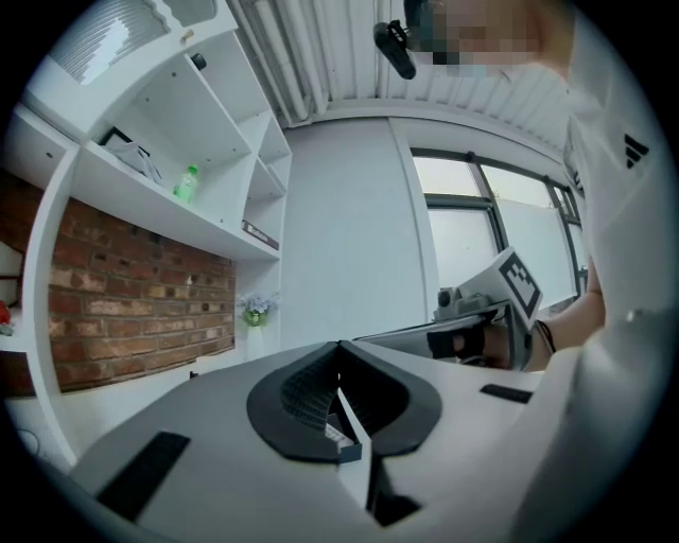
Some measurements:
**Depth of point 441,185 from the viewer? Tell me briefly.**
The depth of point 441,185 is 1.320 metres.

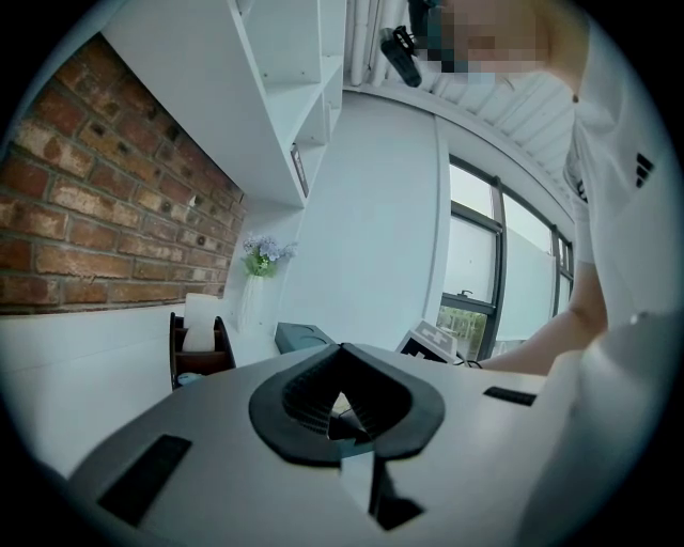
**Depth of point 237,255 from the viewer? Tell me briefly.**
The depth of point 237,255 is 0.576 metres.

